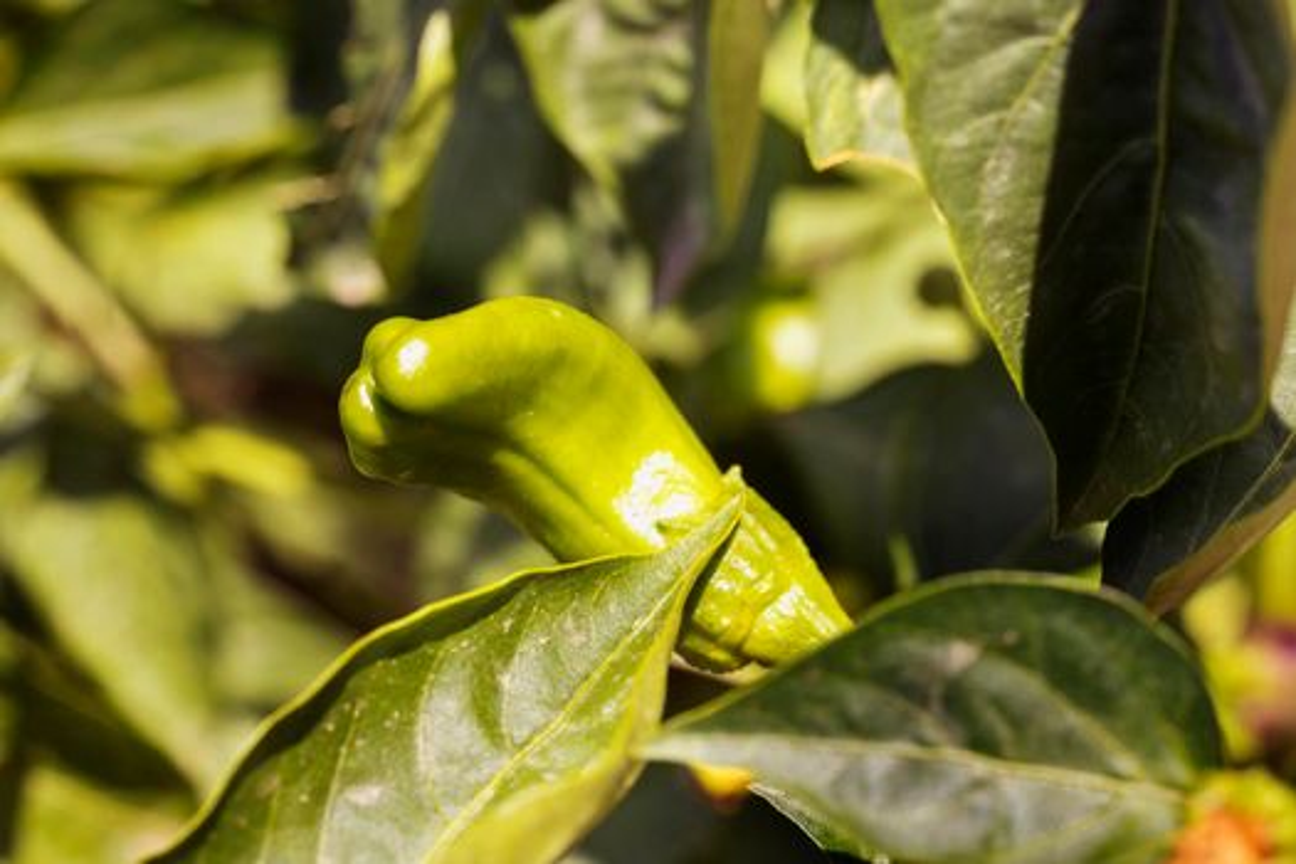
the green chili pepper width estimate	28mm
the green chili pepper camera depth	410mm
